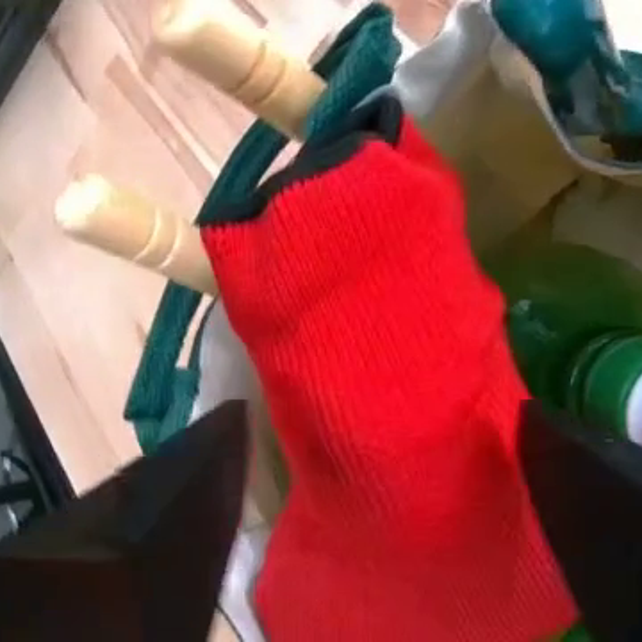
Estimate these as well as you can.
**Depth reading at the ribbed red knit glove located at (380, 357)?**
108 mm

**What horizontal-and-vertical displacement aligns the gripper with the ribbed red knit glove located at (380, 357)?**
left 3 mm, up 12 mm

